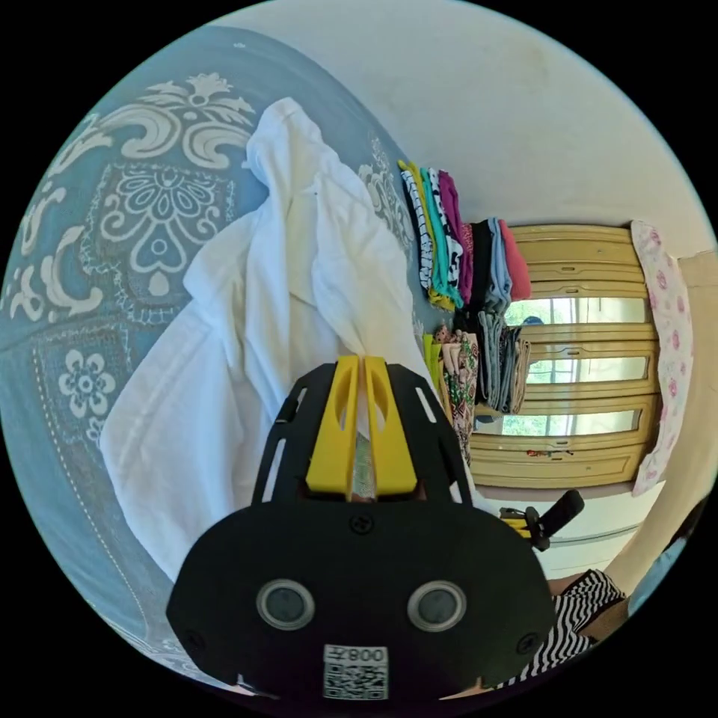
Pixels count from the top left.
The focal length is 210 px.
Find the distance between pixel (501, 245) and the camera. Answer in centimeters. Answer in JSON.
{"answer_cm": 70.8}

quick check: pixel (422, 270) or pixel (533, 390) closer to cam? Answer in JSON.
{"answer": "pixel (422, 270)"}

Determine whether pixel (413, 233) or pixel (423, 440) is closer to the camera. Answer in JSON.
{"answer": "pixel (423, 440)"}

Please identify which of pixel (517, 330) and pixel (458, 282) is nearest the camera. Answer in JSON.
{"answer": "pixel (458, 282)"}

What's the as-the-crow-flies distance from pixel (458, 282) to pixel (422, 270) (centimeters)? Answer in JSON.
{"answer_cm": 9.4}

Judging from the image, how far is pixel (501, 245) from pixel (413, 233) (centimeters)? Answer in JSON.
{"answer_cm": 54.2}

